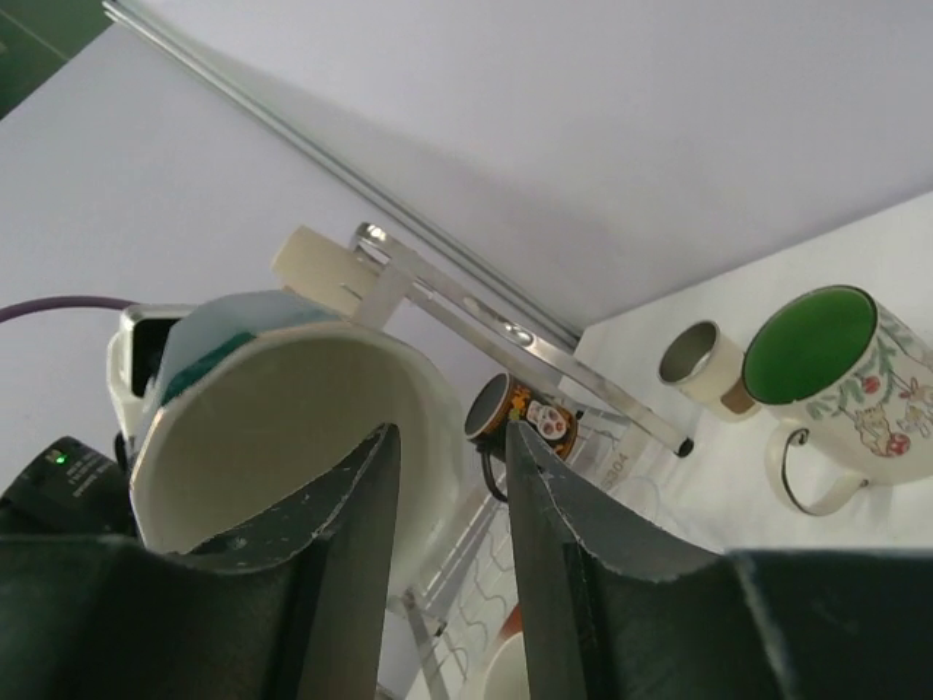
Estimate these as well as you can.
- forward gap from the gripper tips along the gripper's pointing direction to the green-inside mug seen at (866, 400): 0.125 m
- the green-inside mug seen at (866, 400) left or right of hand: Right
